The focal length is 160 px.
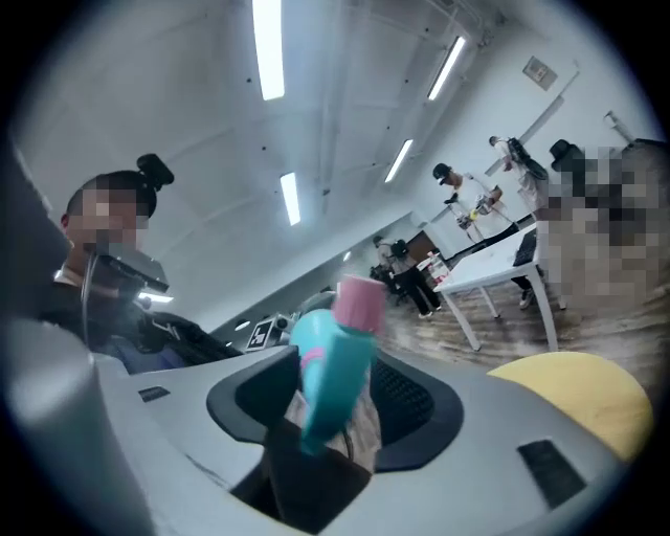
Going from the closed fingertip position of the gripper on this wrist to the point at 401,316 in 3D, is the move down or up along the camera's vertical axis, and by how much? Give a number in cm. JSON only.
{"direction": "down", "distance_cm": 115.7}

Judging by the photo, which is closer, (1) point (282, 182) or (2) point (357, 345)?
(2) point (357, 345)

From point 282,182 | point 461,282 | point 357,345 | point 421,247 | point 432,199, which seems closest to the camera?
point 357,345

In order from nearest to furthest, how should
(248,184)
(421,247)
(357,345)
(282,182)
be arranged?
1. (357,345)
2. (282,182)
3. (248,184)
4. (421,247)

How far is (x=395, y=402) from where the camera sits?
63 mm

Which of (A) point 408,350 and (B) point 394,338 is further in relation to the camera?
(B) point 394,338

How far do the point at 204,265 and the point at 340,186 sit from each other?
13.283 ft

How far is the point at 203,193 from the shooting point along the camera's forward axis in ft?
6.944

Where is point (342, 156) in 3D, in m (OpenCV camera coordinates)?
(0.184, -2.451, 3.040)

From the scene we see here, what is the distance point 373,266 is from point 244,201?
4.390 m

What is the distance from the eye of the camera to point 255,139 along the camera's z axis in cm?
192.9

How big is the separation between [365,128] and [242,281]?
488.3 centimetres

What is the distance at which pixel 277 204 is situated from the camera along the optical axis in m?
3.360

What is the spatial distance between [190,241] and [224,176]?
1.613 metres

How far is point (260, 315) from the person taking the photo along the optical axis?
4685mm

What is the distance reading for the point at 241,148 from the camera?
191.1 cm

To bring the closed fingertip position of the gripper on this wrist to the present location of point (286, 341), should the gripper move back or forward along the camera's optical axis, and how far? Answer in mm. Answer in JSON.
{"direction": "forward", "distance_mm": 132}

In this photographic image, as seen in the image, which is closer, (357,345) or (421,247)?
(357,345)

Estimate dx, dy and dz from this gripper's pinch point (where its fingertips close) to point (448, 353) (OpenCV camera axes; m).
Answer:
(1.418, 0.993, 1.473)

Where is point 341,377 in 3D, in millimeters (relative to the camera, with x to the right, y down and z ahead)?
(4, 51, 67)

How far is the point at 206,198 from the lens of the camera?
2232 millimetres

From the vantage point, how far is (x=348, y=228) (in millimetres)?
4973

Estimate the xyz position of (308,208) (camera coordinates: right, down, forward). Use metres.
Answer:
(-0.685, -1.577, 3.994)

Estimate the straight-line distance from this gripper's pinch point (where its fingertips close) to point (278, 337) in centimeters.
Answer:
16.9

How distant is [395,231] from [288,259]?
3.834 metres

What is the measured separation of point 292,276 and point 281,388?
458.6 centimetres

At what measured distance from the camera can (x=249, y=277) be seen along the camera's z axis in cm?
429.5
